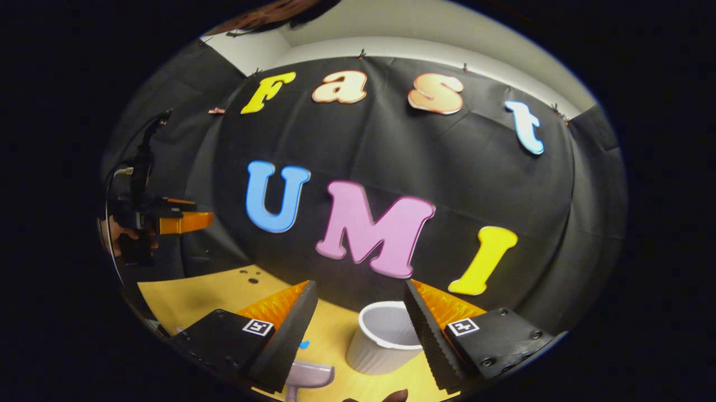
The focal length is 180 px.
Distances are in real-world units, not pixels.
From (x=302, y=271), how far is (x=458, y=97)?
3.296ft

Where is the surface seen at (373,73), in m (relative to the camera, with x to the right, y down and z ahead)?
(0.060, -0.629, 0.558)

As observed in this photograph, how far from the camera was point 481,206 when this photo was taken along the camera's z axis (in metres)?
0.479

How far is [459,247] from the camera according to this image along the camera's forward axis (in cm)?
50.8

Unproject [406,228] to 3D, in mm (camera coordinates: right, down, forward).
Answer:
(154, 83, 560)

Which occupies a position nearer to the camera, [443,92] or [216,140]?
[443,92]

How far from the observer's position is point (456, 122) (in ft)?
1.581

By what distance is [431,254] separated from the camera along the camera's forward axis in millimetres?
539

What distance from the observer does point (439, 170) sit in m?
0.518

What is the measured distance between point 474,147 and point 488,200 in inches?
7.84

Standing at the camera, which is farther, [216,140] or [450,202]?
[216,140]

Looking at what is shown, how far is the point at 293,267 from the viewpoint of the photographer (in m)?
0.701

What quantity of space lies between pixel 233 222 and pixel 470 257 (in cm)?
109.5

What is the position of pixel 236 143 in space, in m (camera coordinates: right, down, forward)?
(-0.668, -0.386, 0.756)

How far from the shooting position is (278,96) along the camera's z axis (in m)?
0.671

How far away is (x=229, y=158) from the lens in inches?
30.52

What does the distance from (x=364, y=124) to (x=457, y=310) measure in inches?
25.02

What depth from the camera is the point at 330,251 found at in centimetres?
63.9

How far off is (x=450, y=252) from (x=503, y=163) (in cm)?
38.9

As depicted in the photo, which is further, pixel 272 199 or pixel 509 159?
pixel 272 199

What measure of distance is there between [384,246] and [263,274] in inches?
25.81
